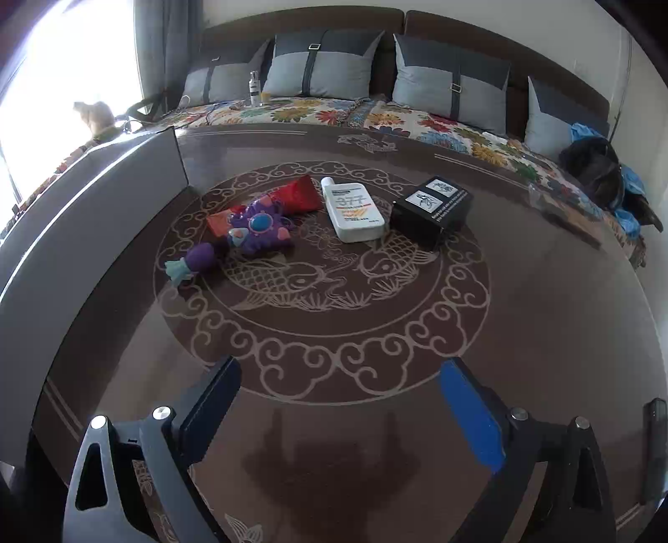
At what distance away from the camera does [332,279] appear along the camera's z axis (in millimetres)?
219

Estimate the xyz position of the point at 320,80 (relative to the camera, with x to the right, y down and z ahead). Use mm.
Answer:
(-80, -954, 910)

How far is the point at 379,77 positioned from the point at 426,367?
1327mm

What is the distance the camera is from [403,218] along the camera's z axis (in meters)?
0.24

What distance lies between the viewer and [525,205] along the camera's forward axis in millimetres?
334

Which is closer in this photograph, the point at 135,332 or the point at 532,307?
the point at 135,332

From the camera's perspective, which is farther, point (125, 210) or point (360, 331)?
point (125, 210)

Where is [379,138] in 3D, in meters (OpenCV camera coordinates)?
(0.081, -0.292, 0.444)

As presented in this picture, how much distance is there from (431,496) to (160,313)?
25.5 centimetres

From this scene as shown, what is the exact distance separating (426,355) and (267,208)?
187 mm

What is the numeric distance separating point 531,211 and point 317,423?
16.97 inches

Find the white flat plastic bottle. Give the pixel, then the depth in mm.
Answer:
[353,209], 258 mm

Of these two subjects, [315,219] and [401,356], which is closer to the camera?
[401,356]

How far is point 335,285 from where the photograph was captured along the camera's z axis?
0.706ft

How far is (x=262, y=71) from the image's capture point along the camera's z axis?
99.7 centimetres

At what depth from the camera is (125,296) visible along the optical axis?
0.20 m

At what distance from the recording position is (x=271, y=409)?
151 millimetres

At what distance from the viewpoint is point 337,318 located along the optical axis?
0.643 feet
